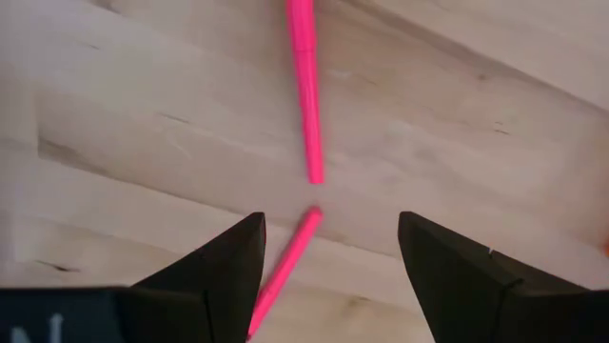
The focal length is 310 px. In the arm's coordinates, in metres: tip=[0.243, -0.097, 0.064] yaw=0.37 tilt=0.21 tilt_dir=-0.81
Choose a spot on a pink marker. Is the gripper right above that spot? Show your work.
Pink marker: at (309, 224)
Going straight down, the gripper lands at: (314, 139)
Gap right in the picture ≈ -0.003 m
Gap up in the picture ≈ -0.060 m
Picture right, in the arm's axes = (cos(yaw), sin(yaw)) = (cos(0.37), sin(0.37)) = (0.932, 0.362)
Picture up, in the arm's axes = (-sin(yaw), cos(yaw)) = (-0.362, 0.932)
Move = gap right × picture right + gap up × picture up = -0.003 × (0.932, 0.362) + (-0.060) × (-0.362, 0.932) = (0.019, -0.057) m
Target = tip + move = (0.243, -0.097) + (0.019, -0.057) = (0.262, -0.154) m
Length of the move = √(0.019² + (-0.057)²) = 0.060 m
Lined up (within 0.02 m)? 0.060 ≥ 0.02, so no
